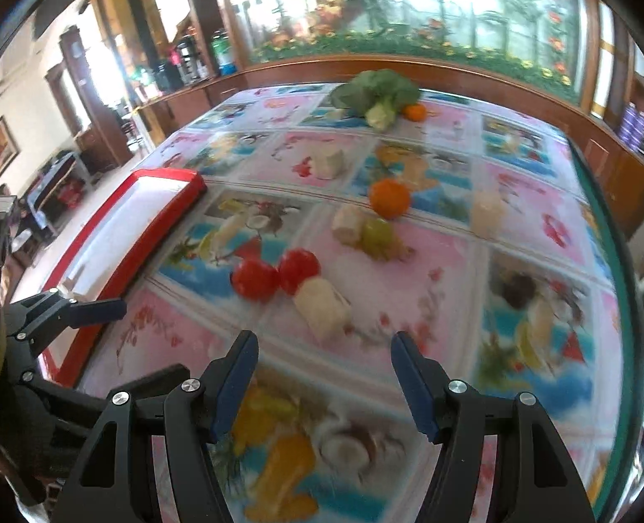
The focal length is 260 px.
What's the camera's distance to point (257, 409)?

Looks like 13.9 centimetres.

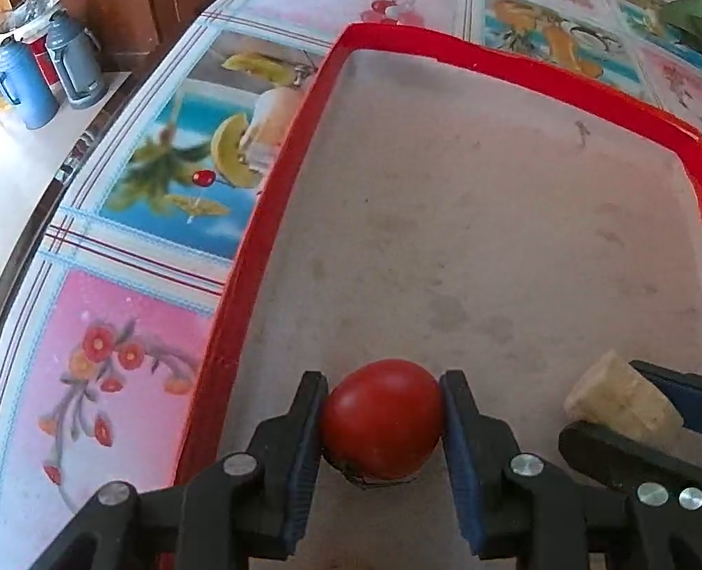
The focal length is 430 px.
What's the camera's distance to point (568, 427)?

Looks like 11.4 centimetres.

